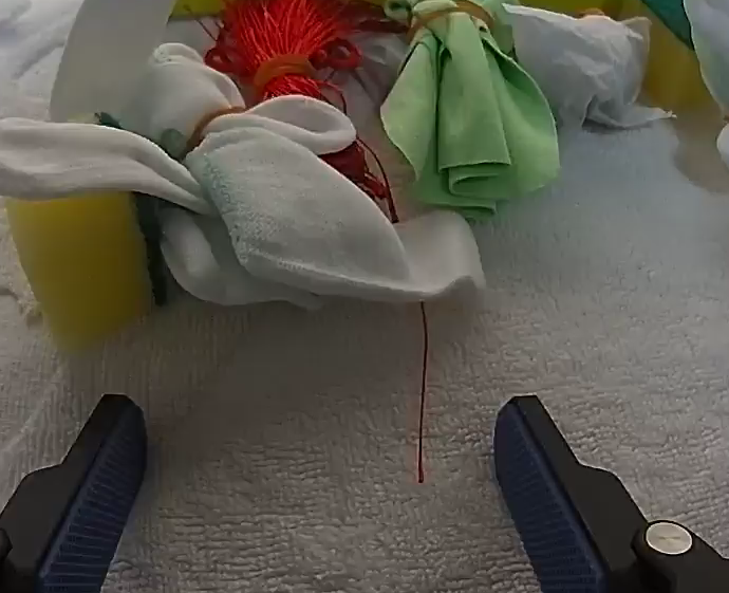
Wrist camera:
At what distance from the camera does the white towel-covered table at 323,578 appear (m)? Approximately 0.105m
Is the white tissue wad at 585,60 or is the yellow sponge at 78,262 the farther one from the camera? The white tissue wad
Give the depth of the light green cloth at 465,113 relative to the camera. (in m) Approximately 0.150m
